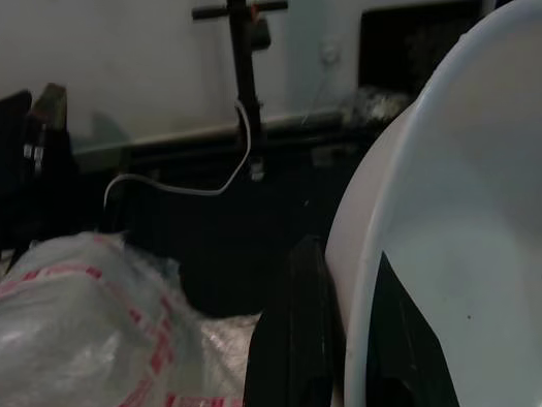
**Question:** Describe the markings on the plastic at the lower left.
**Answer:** It has broken bands of red or pink printed marks across its translucent surface.

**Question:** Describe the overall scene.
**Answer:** A dim room is seen from close behind dark gripper fingers, which straddle the rim of a large white bowl-like object on the right. Crumpled translucent plastic with red markings lies at the lower left. Behind it are a dark area with a white cable, a dark upright post and a pale wall.

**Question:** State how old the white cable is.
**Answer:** The photo can't show how old the cable is.

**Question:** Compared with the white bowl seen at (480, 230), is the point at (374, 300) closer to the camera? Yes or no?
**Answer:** Yes

